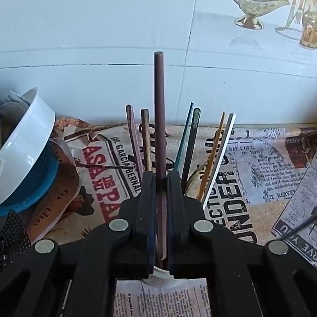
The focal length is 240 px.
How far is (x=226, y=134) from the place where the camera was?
0.251 m

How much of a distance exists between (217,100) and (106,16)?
0.830 ft

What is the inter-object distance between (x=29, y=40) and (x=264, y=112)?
1.549ft

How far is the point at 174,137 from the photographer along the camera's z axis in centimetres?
45.5

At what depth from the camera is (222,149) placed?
0.835 ft

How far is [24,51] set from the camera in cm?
31.5

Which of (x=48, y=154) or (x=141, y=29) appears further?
(x=48, y=154)

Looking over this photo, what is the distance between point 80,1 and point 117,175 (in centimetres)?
29.6

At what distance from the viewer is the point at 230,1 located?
0.973 feet

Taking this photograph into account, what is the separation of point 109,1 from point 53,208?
12.46 inches

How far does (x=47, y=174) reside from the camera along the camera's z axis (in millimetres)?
346

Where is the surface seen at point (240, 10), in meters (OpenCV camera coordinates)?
(0.130, -0.226, 0.308)

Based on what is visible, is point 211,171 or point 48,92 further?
point 48,92

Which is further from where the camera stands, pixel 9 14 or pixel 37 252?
pixel 9 14

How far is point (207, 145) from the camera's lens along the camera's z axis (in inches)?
19.61

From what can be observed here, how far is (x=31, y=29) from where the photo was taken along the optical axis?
0.291 m

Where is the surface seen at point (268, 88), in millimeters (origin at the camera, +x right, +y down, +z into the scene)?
(219, -133, 428)
